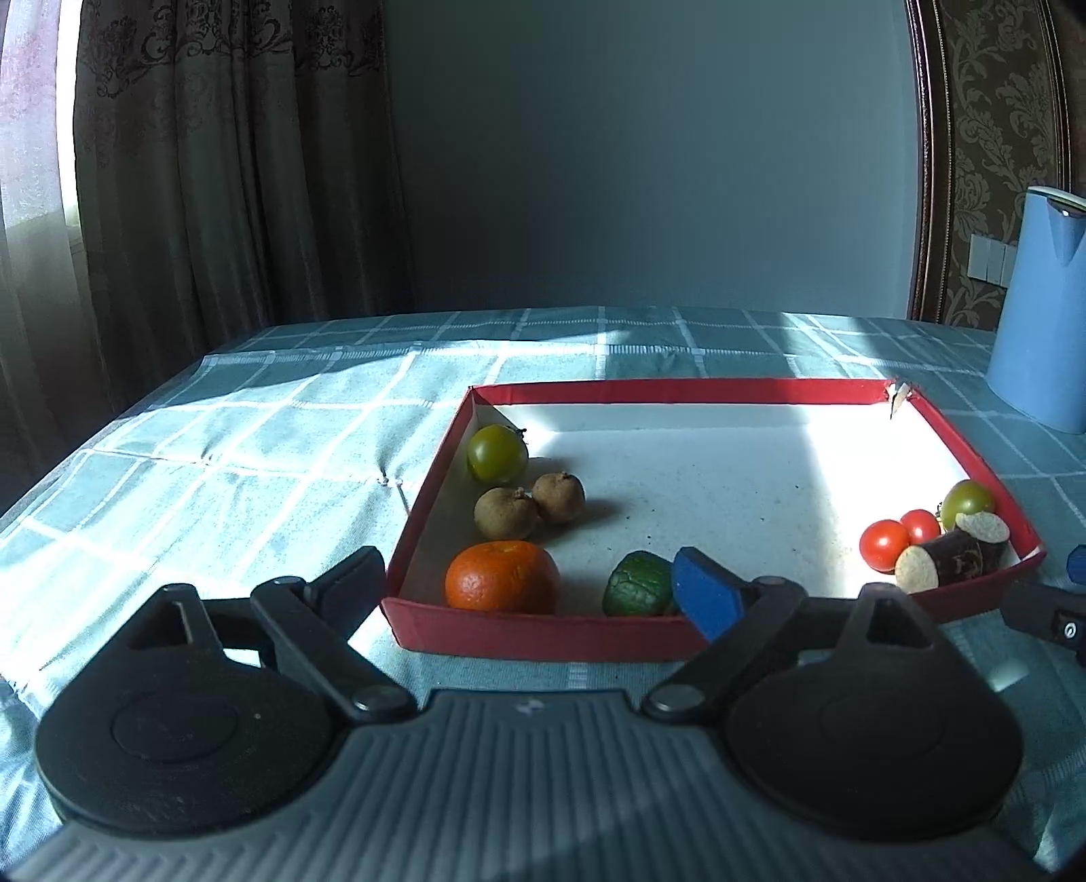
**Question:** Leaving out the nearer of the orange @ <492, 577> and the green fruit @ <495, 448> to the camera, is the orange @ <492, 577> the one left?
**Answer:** no

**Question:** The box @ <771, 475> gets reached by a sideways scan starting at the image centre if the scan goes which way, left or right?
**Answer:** right

